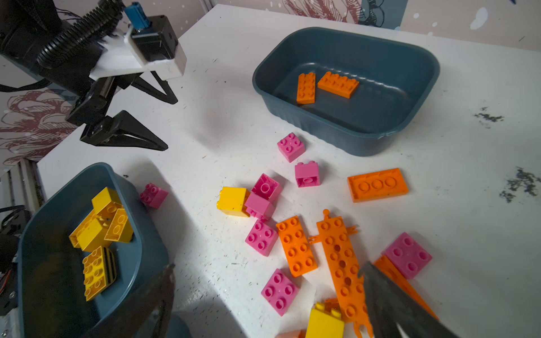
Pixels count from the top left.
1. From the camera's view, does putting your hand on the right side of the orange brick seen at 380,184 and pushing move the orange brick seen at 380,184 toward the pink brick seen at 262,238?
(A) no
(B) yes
B
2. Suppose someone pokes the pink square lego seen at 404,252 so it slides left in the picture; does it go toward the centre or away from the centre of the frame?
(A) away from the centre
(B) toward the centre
B
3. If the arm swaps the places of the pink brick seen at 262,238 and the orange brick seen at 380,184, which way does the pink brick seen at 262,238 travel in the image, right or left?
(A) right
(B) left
A
